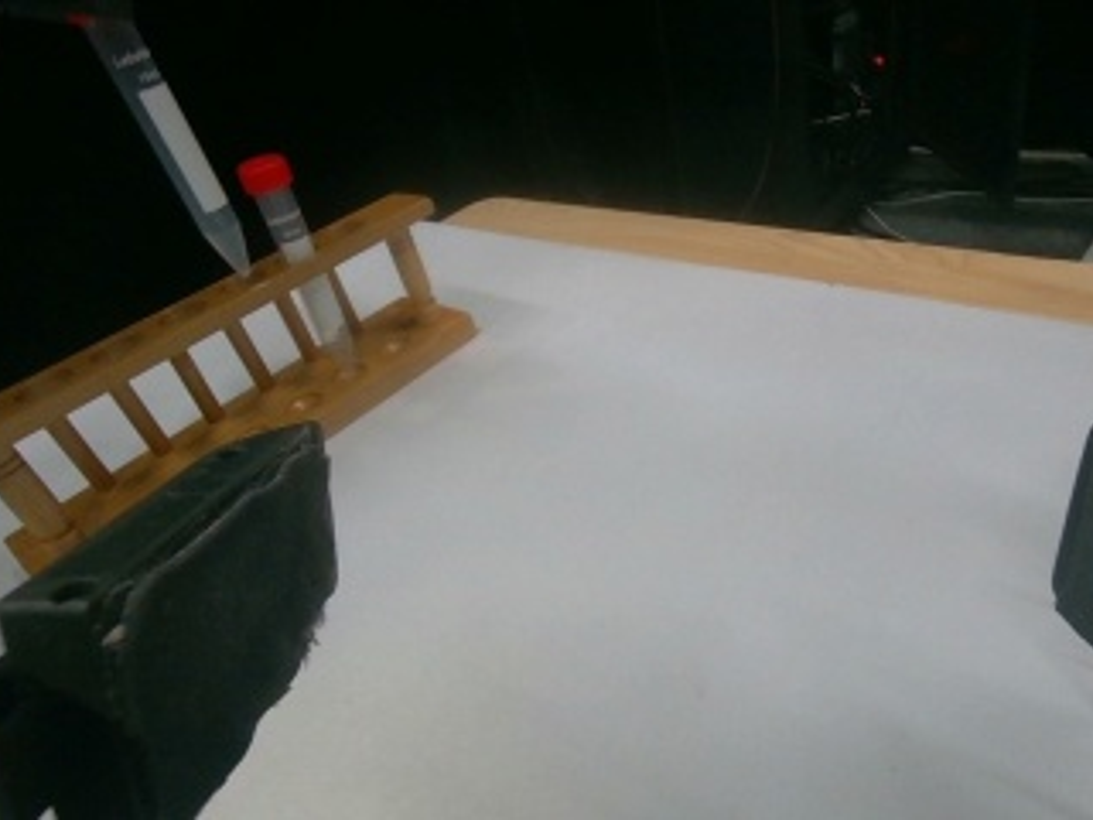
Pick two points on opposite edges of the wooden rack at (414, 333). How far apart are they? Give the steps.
Actual span ≈ 21.7 cm
Edges: (2, 496), (428, 280)
Apparent span = √((428 - 2)² + (496 - 280)²) = 478 px
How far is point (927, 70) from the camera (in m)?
1.838
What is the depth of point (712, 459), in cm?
31.1
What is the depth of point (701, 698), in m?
0.225
